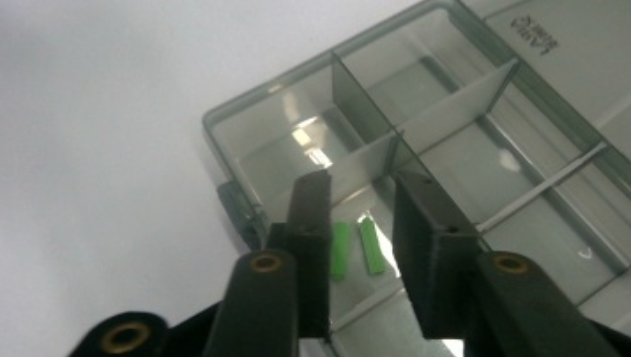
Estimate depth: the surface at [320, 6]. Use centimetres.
23.3 centimetres
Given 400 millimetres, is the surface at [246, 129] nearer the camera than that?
yep
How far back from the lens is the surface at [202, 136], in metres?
0.203 metres
